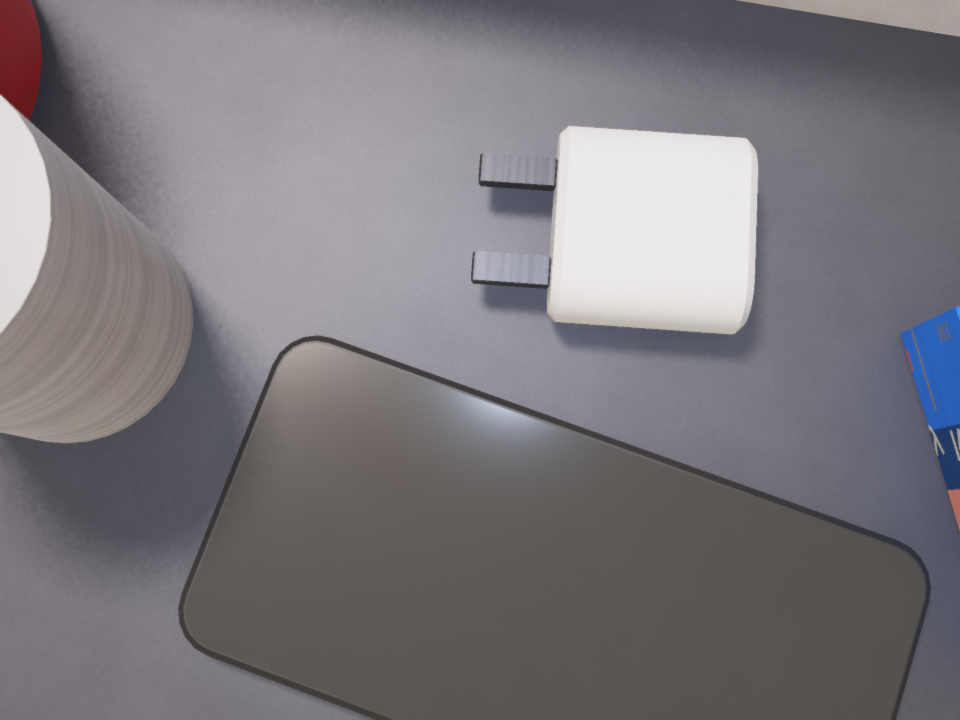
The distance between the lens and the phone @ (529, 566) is 0.216 meters.
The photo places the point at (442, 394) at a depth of 0.222 meters.
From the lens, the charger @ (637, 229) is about 0.215 meters away.
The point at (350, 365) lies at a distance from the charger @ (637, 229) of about 0.067 meters.
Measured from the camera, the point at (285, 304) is 0.234 meters away.
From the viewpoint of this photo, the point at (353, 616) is 0.215 meters away.
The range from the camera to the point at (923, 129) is 0.240 meters.
